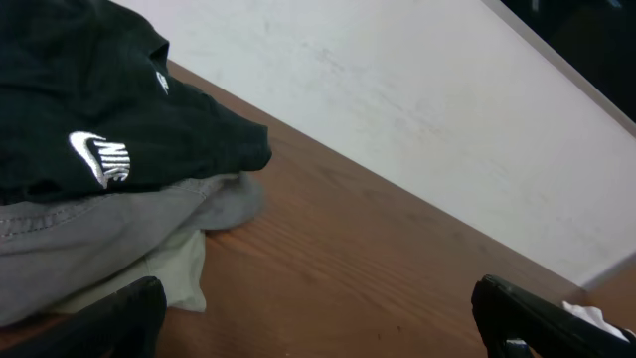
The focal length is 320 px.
Question: Where, right or left, would the white fabric at pixel column 173, row 263 be in a left-right mirrored copy of the picture?
Answer: Right.

Question: Pushing the black garment at pixel column 86, row 83 from its left side in the image, would it travel toward the edge or the middle of the photo?
Answer: The middle.

Question: If you stood where the camera is, facing the same way, which way, right or left, would you turn your head to look straight at the black garment at pixel column 86, row 83?
Answer: Left.

